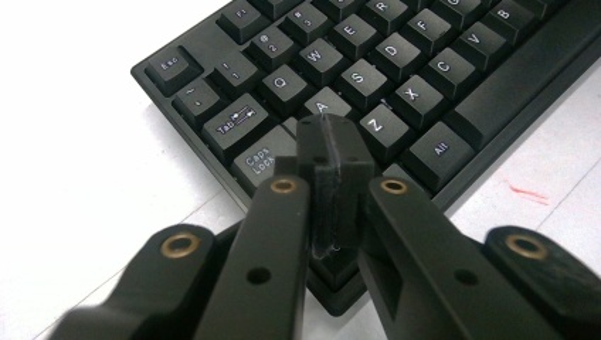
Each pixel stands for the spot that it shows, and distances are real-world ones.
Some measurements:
Straight-line distance, the point at column 586, row 248 to the point at column 109, row 94: 8.2 inches.
The camera's distance to the point at column 586, row 248 comes out to 4.2 inches.
The point at column 257, row 257 and the point at column 556, row 104 differ in depth, and the closer of them is the point at column 257, row 257.
The vector from the point at column 469, row 152 to the point at column 556, row 104 has a length of 2.3 inches.
The extra depth of the point at column 109, row 94 over the point at column 376, row 115 is 1.4 inches.
